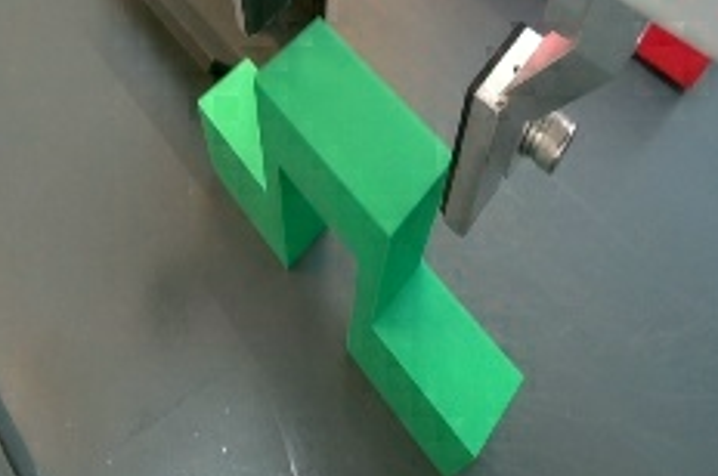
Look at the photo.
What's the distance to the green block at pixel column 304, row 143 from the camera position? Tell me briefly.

It's roughly 15.1 centimetres from the lens.

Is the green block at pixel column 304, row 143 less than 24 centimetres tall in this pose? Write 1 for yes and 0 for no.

1

